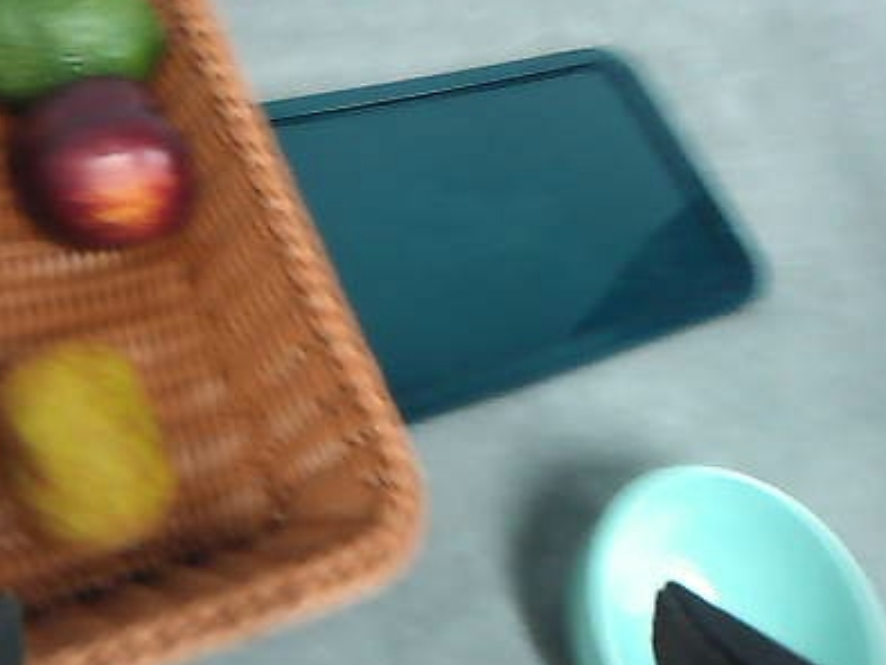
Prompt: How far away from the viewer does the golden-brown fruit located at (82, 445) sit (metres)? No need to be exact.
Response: 0.32 metres.

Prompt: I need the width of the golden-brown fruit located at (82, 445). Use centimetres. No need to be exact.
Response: 5 centimetres.

